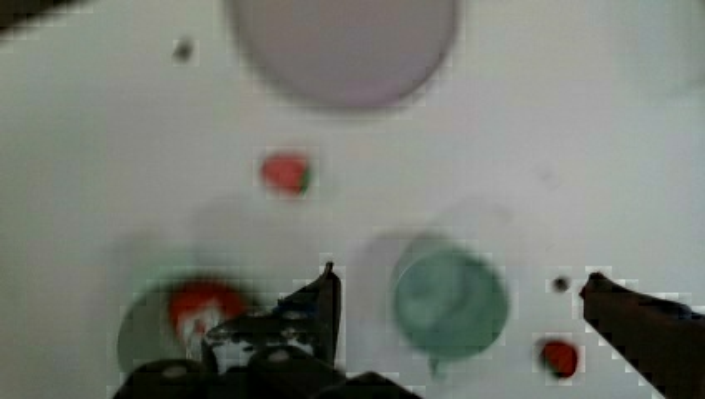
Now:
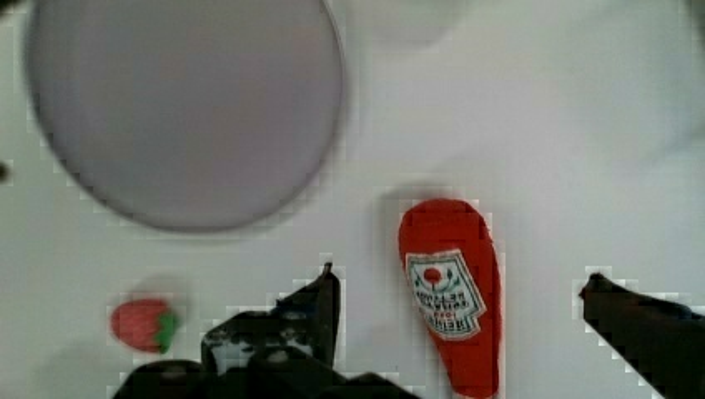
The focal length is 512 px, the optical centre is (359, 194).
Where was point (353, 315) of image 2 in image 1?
hidden
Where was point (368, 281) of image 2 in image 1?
hidden
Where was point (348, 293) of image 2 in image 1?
hidden
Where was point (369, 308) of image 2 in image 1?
hidden
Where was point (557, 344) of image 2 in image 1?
out of view
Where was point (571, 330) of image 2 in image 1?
out of view
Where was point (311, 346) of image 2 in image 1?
on the gripper
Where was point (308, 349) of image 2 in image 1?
on the gripper
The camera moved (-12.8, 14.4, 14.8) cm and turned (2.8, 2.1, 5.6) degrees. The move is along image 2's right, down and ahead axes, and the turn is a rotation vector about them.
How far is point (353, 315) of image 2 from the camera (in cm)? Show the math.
In image 1: hidden, so can't triangulate
Depth ≈ 40.0 cm
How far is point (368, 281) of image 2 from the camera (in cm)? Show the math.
In image 1: hidden, so can't triangulate
Depth ≈ 40.2 cm
